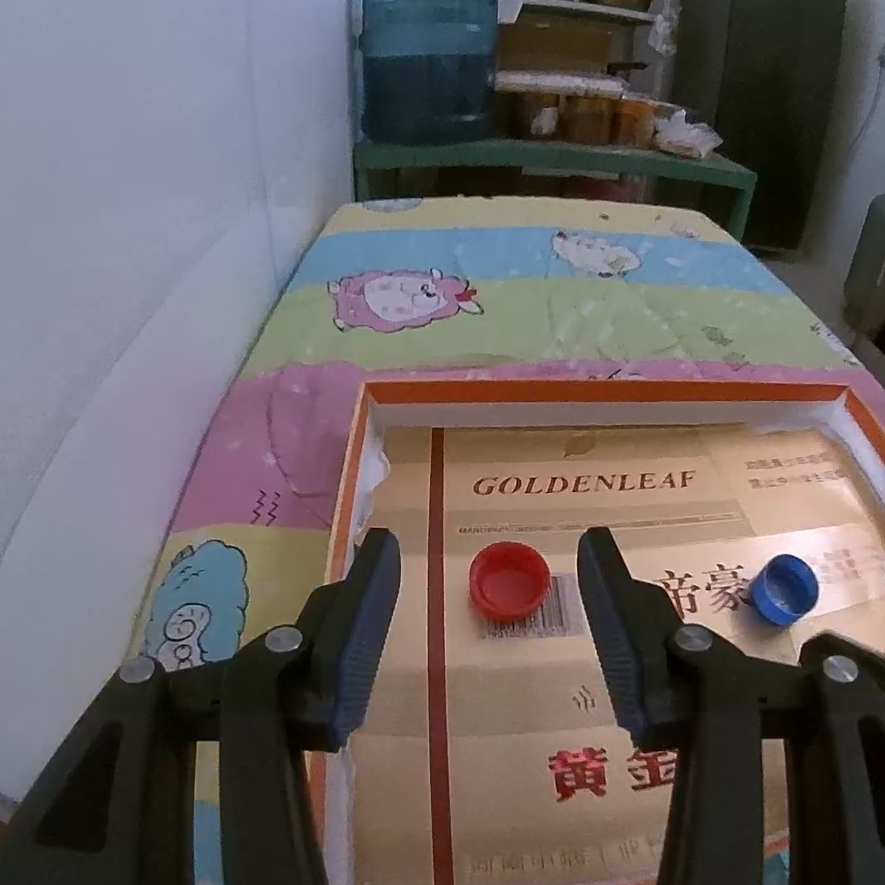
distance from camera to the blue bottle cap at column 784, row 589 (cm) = 18.7
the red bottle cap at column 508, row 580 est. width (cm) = 3.1
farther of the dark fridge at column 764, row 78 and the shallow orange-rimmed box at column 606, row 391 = dark fridge
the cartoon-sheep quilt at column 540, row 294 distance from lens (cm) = 40.3
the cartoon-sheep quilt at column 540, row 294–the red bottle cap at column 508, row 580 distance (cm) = 27.0
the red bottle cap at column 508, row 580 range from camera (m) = 0.187
